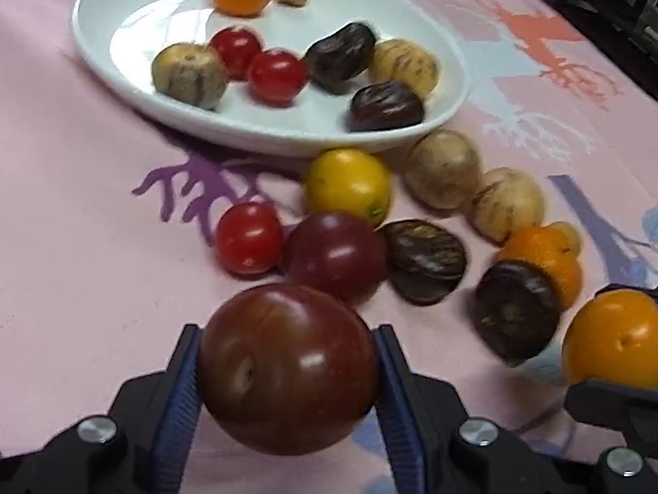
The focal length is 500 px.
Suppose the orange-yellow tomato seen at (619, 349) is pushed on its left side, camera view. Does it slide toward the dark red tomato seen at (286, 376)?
no

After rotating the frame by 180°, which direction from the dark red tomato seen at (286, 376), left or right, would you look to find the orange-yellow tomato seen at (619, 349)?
left

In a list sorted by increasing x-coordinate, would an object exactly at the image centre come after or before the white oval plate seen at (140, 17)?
after

